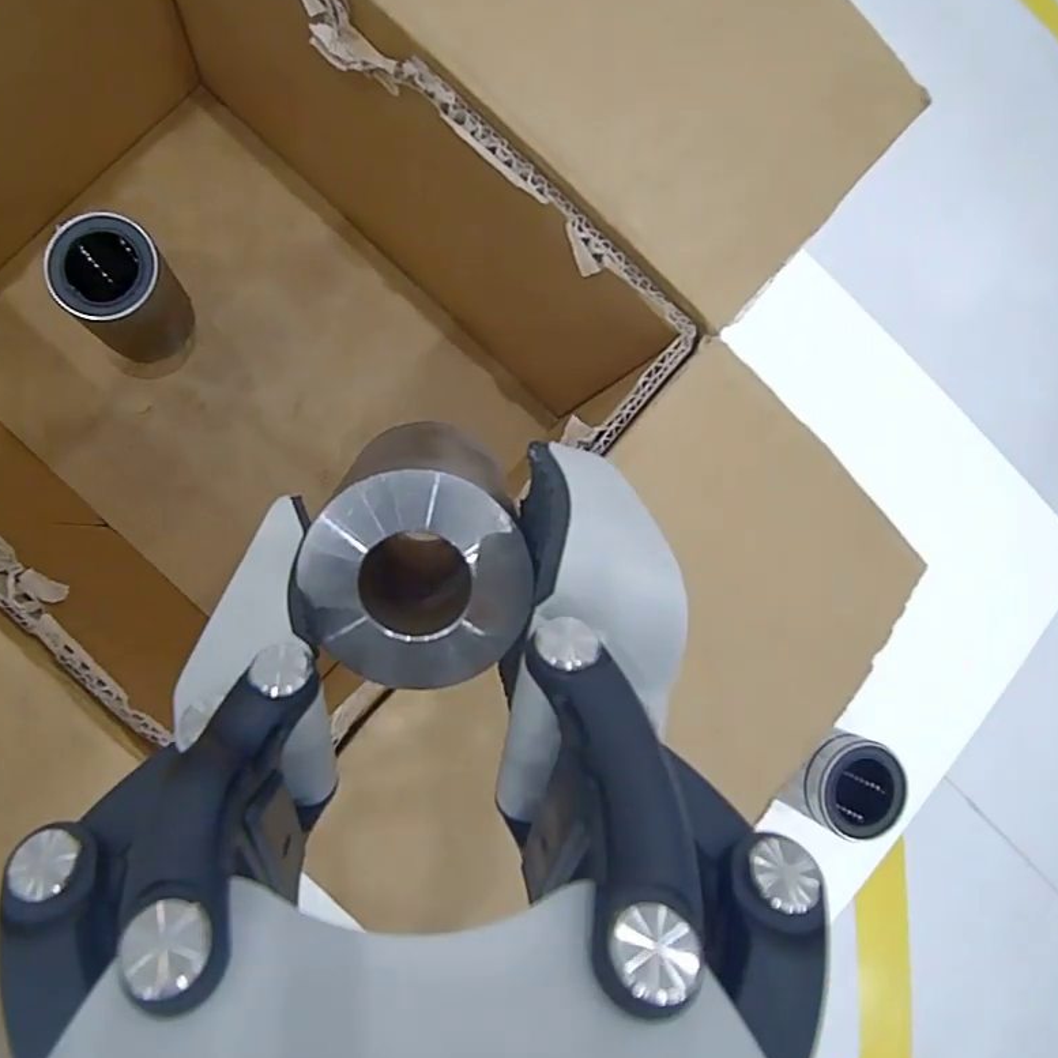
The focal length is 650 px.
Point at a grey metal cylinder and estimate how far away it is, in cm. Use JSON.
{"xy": [108, 273], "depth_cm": 31.5}
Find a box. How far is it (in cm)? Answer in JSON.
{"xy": [465, 117], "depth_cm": 23.0}
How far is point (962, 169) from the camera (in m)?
1.192
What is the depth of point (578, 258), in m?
0.238
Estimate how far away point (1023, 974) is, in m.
1.001
